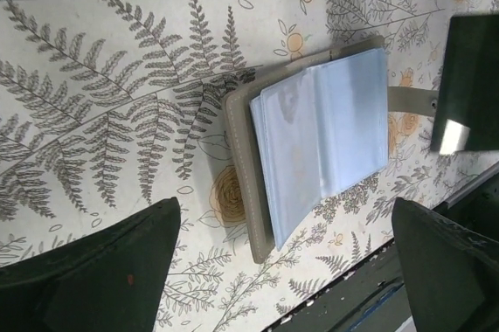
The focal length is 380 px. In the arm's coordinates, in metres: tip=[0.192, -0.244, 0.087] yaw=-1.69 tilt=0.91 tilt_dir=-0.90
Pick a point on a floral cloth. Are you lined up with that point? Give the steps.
Floral cloth: at (79, 82)
Going straight down, the gripper lands at: (193, 167)
Gap right in the picture ≈ -0.050 m
Gap up in the picture ≈ 0.047 m
Picture right, in the arm's axes = (cos(yaw), sin(yaw)) = (cos(-1.69), sin(-1.69)) = (-0.119, -0.993)
Picture up, in the arm's axes = (-sin(yaw), cos(yaw)) = (0.993, -0.119)
Move = gap right * picture right + gap up * picture up = -0.050 * (-0.119, -0.993) + 0.047 * (0.993, -0.119) = (0.053, 0.044) m
Target = tip + move = (0.192, -0.244) + (0.053, 0.044) = (0.245, -0.200) m
Length of the move = sqrt(0.053^2 + 0.044^2) = 0.069 m
Lined up (within 0.02 m)? 0.069 >= 0.02, so no
